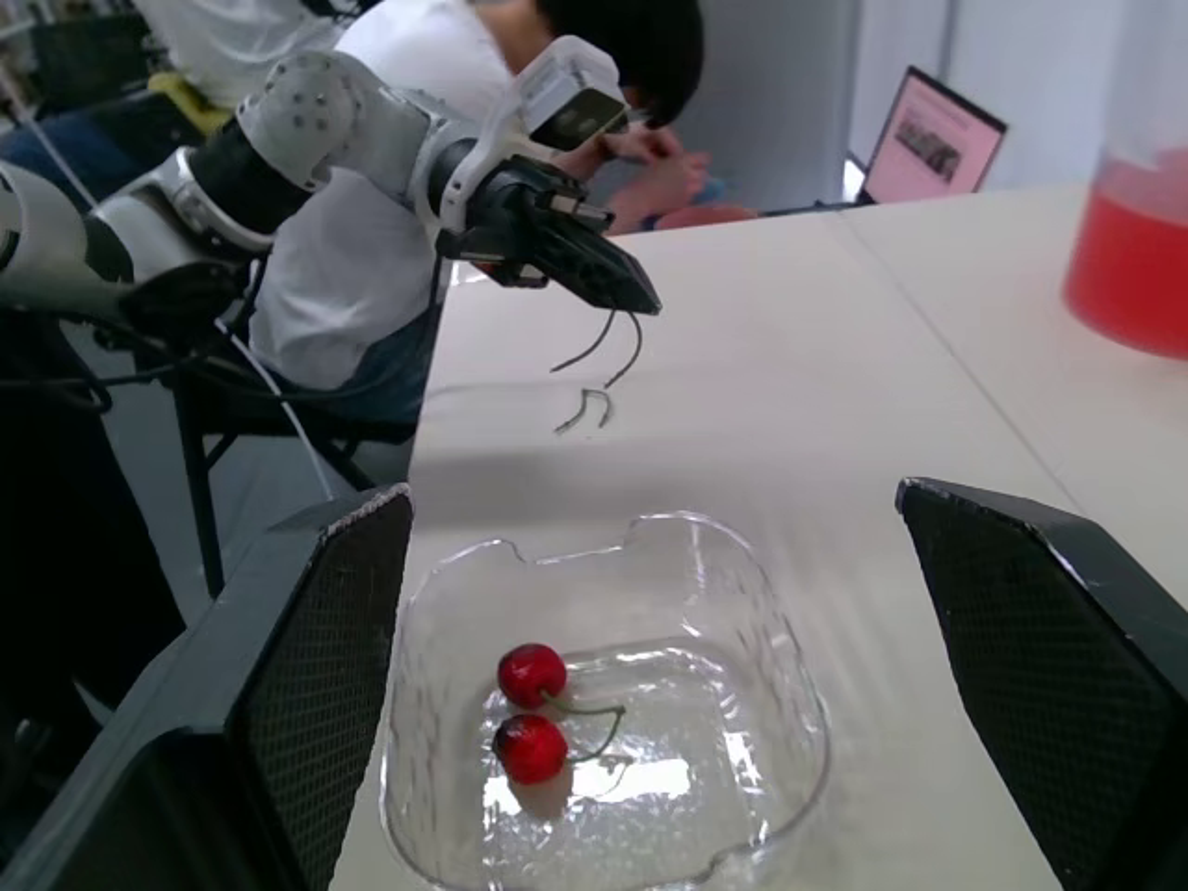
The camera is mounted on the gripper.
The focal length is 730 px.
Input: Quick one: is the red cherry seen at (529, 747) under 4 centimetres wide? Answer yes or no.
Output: yes
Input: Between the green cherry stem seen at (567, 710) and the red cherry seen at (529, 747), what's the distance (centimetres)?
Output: 4.1
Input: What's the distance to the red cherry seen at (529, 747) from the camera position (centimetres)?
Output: 30.2
